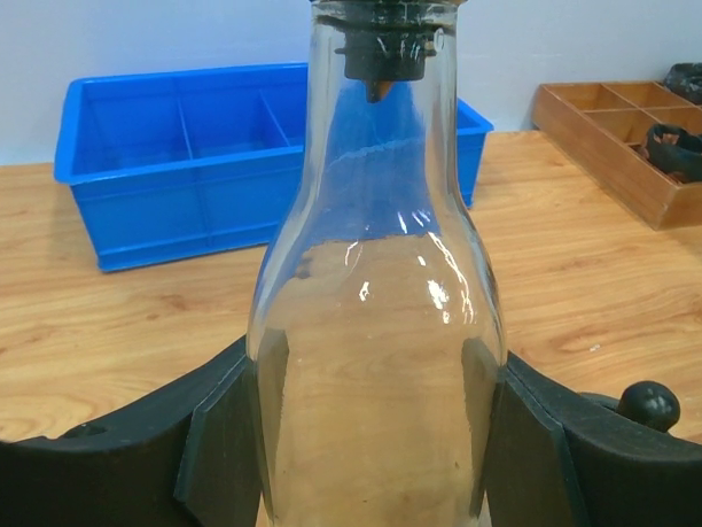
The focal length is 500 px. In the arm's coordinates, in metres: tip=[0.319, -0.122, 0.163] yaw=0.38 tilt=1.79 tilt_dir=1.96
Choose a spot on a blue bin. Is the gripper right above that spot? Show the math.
Blue bin: pixel (179, 163)
Where the gripper would land: below the picture
Error right in the picture: about -0.143 m
Error up in the picture: about 0.221 m
Picture right, in the arm's axes = (cos(yaw), sin(yaw)) = (cos(0.38), sin(0.38)) = (0.929, 0.371)
Picture up, in the arm's axes = (-sin(yaw), cos(yaw)) = (-0.371, 0.929)
Move = error right * picture right + error up * picture up = -0.143 * (0.929, 0.371) + 0.221 * (-0.371, 0.929) = (-0.215, 0.152) m
Target = tip + move = (0.319, -0.122) + (-0.215, 0.152) = (0.104, 0.030) m
Distance to move = sqrt((-0.215)^2 + 0.152^2) = 0.263 m
Lined up (within 0.02 m)? 0.263 >= 0.02, so no
